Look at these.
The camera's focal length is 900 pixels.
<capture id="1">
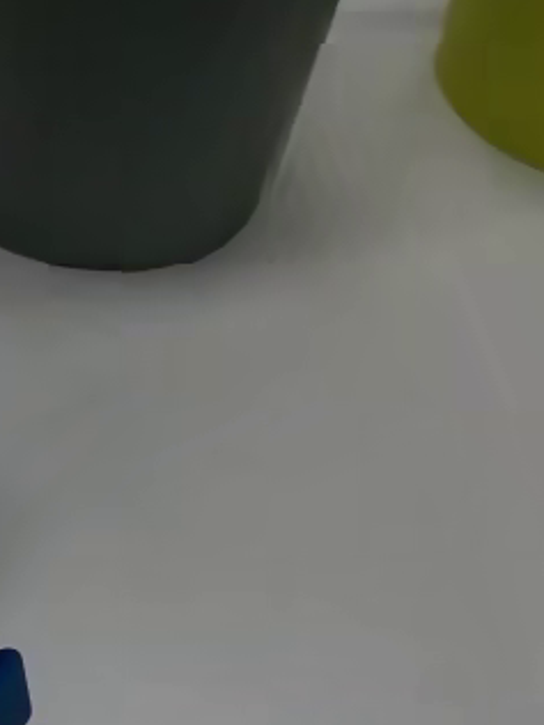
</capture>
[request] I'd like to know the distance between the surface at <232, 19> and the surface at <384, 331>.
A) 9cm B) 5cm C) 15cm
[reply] C
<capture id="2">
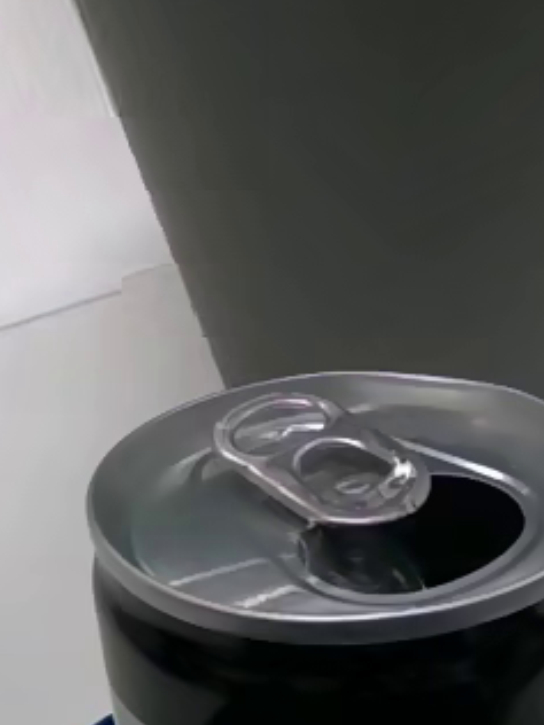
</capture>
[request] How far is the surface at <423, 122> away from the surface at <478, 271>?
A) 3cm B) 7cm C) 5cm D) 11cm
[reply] C
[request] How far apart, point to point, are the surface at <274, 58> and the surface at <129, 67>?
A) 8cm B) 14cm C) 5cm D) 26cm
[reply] C
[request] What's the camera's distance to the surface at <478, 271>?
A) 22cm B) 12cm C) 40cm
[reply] A
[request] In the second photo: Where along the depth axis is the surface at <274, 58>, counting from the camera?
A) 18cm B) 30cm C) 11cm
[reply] A
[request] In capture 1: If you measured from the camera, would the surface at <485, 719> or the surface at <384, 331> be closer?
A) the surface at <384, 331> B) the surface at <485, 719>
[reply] B
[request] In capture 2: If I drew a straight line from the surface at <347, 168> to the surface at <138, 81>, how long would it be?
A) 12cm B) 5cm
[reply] B
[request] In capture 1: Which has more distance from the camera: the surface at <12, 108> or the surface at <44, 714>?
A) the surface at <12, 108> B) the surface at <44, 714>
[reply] A
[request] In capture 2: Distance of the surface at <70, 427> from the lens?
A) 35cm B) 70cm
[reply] A
